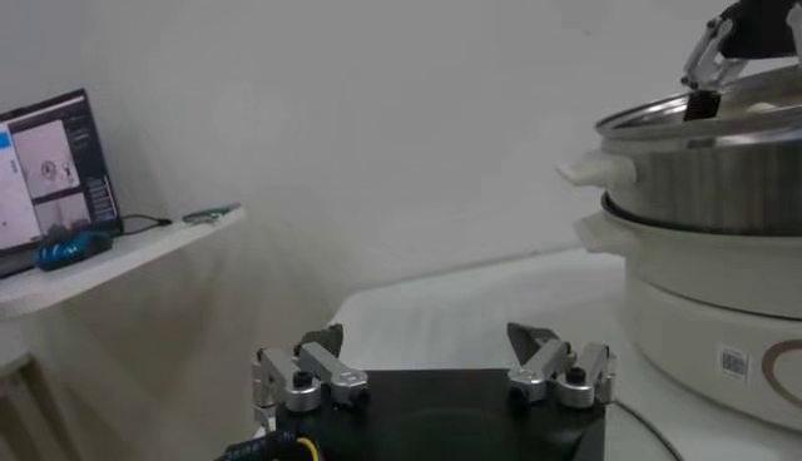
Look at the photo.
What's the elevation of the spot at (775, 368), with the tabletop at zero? Around 2.1in
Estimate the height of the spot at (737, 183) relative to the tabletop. Around 6.8in
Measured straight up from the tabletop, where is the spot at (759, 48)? Around 9.6in
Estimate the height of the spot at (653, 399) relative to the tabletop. Around 0.0in
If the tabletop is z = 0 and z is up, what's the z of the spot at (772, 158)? Around 7.4in
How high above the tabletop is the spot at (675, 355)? Around 1.4in
